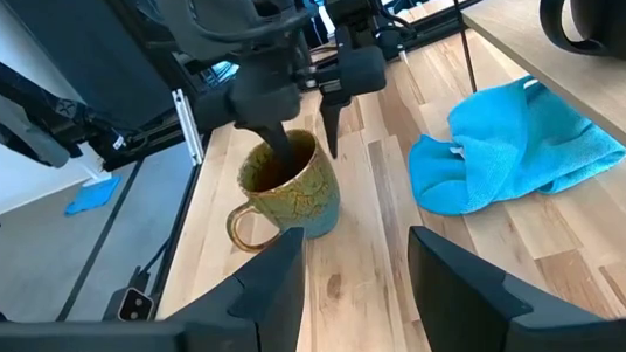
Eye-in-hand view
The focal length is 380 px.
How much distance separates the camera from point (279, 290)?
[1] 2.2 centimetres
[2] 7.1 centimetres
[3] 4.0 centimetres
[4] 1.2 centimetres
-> 2
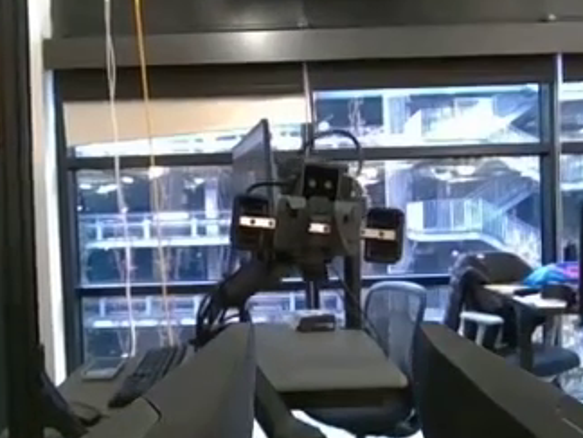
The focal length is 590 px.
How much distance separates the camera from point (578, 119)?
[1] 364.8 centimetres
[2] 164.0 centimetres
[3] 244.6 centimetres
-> 1
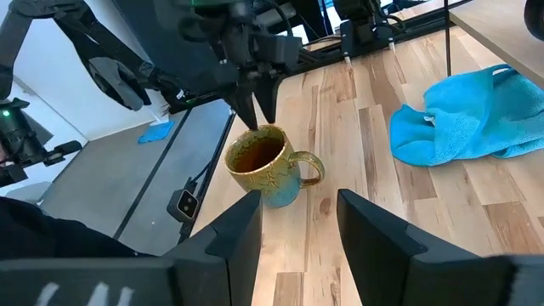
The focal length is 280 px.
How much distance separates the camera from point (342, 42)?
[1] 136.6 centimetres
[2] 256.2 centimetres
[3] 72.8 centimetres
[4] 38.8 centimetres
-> 3
